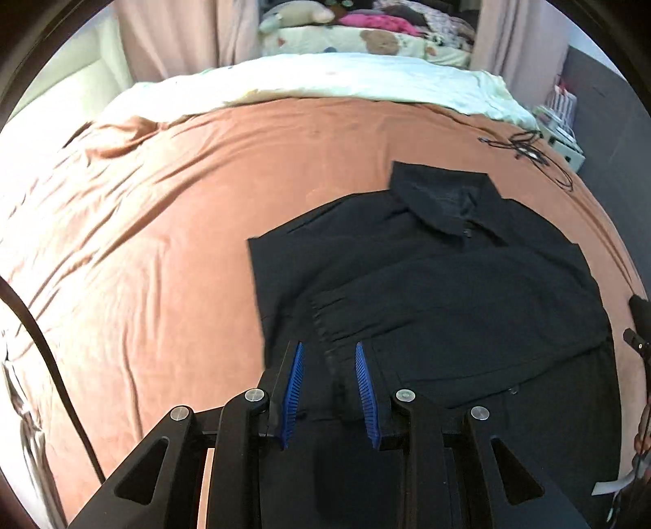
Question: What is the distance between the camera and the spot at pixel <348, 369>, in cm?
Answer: 18.6

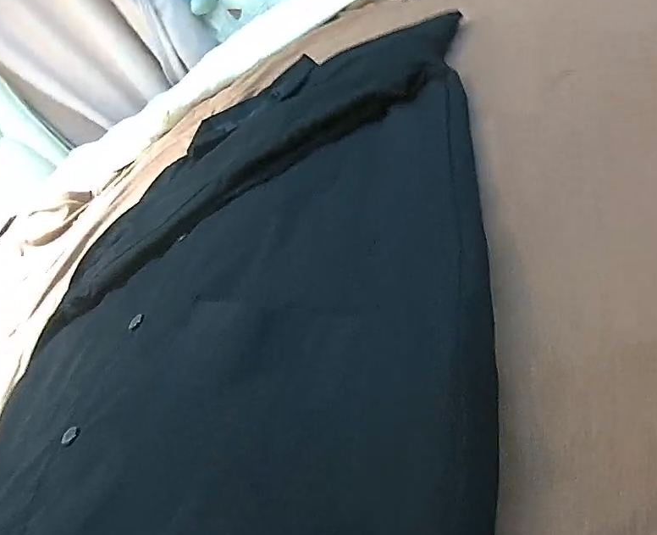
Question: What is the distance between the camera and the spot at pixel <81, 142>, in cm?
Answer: 173.3

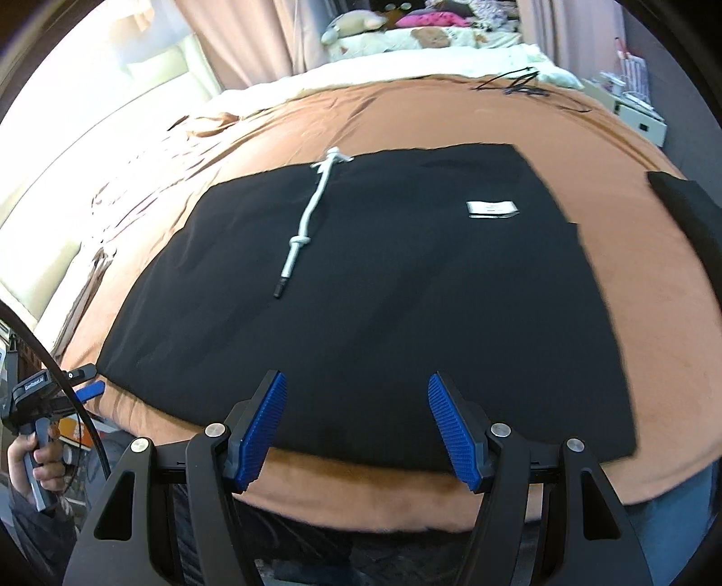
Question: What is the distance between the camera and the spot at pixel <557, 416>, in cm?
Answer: 13.4

